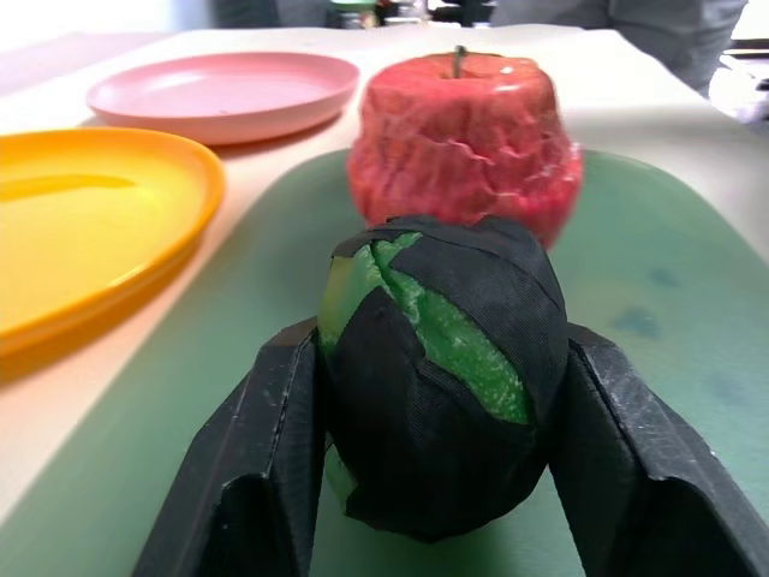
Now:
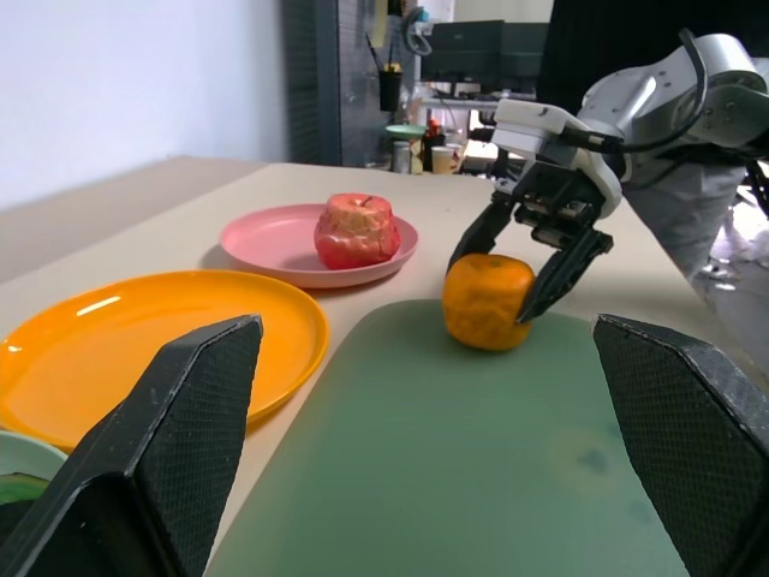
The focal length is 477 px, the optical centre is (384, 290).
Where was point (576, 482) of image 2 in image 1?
[623, 362]
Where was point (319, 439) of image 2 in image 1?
[199, 341]
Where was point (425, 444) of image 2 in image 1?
hidden
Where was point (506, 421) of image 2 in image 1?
hidden
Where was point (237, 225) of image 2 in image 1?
[117, 84]
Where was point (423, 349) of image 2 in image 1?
hidden
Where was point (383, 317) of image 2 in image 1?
[314, 171]
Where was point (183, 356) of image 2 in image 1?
on the gripper
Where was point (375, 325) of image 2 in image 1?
[301, 180]
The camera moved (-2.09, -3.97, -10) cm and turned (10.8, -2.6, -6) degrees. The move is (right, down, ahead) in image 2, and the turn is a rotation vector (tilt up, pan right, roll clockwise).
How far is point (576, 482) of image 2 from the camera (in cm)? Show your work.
In image 1: (623, 362)
Lens distortion: small
With the camera's turn undone = (623, 362) rotated by (-10.8, 2.6, 6) degrees = (650, 489)
Disparity in x = 650 - 576 = 74 px
Pixels from centre = 650 - 384 = 266 px
Depth = (focal length · move right - pixels from centre · move ahead) / disparity = (477 · (-2.09) - 266 · (-10)) / 74 = (-996.93 - (-2660)) / 74 = 1663.07 / 74 = 22.5 cm
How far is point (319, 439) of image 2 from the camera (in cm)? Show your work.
In image 1: (199, 341)
Lens distortion: small
With the camera's turn undone = (199, 341) rotated by (-10.8, 2.6, 6) degrees = (208, 414)
Disparity in x = 208 - 319 = -111 px
Pixels from centre = 208 - 384 = -176 px
Depth = (focal length · move right - pixels from centre · move ahead) / disparity = (477 · (-2.09) - (-176) · (-10)) / (-111) = (-996.93 - 1760) / (-111) = -2756.93 / (-111) = 24.8 cm
